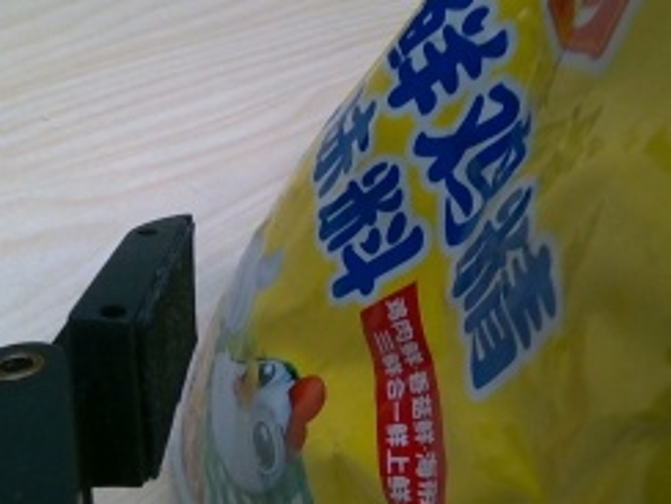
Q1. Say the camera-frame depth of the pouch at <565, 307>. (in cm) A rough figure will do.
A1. 6 centimeters

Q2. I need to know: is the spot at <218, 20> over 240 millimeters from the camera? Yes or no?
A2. yes

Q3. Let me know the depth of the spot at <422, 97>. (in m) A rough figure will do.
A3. 0.10 meters

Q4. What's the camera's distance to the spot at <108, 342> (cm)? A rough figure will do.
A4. 7 centimeters

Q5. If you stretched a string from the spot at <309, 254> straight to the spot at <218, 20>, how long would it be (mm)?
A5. 260 millimeters

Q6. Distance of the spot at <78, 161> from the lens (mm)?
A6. 243 millimeters

